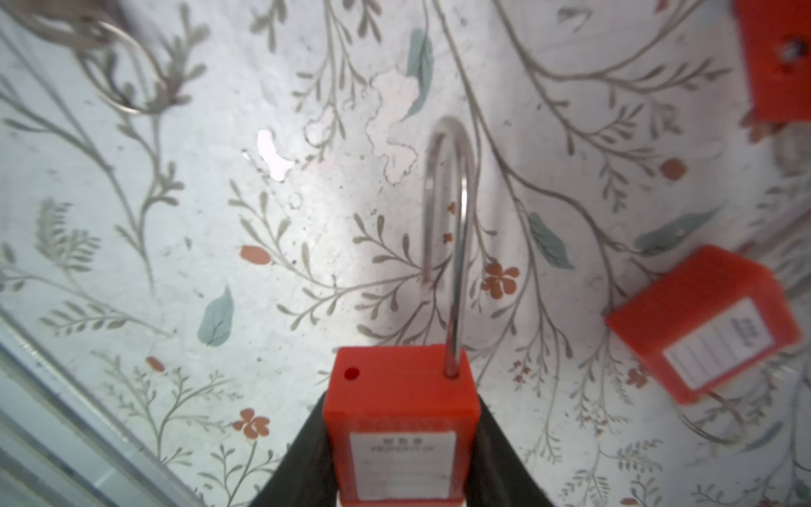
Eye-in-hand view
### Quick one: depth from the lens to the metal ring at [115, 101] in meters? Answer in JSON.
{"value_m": 0.081}

